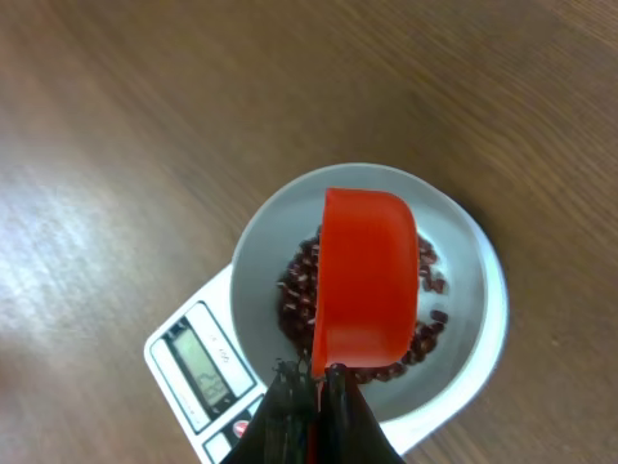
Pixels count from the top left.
Q: Give the 3D distance separating the spot at x=493, y=293 and the spot at x=603, y=406. (in cm) No need to be exact. Say it as you would aloud.
A: nine centimetres
Q: Give the 3D distance separating the spot at x=9, y=48 and the spot at x=549, y=201. (in cm) No need to be exact. Say it as you would aloud.
A: fifty-two centimetres
Q: Give the 3D distance separating the spot at x=99, y=123 and the spot at x=376, y=414. (in cm) No need to be exact. Say it as you would aloud.
A: thirty-three centimetres
Q: Answer this for the image: the spot at x=376, y=414 closer to the camera than the spot at x=99, y=123?
A: yes
